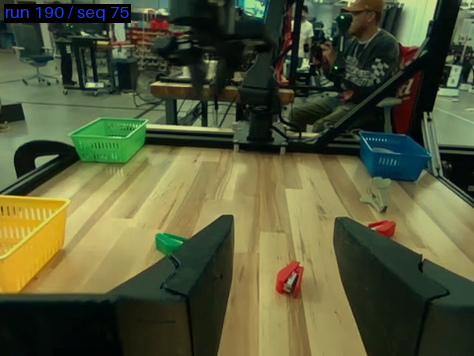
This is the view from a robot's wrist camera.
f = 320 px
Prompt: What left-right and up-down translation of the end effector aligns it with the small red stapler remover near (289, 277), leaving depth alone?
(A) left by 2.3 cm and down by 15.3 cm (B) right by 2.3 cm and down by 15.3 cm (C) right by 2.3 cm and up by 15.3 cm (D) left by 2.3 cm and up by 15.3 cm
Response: B

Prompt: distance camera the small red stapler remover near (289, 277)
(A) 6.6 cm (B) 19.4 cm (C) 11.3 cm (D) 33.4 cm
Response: D

